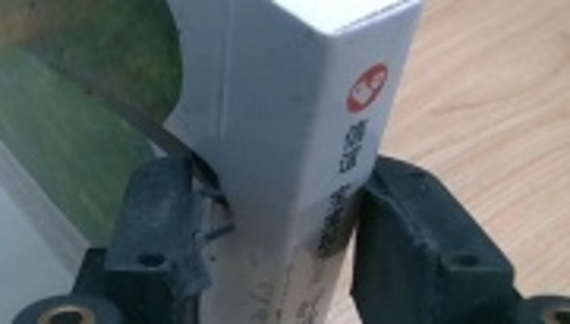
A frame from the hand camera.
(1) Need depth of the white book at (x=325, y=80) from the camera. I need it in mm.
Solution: 71mm
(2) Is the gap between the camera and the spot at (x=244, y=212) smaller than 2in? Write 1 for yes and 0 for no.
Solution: 0
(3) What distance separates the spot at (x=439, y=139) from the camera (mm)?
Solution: 262mm
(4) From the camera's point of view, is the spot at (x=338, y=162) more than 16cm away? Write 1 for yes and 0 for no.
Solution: 0
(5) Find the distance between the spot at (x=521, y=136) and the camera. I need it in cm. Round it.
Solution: 27cm
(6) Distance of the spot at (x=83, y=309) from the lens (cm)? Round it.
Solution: 7cm
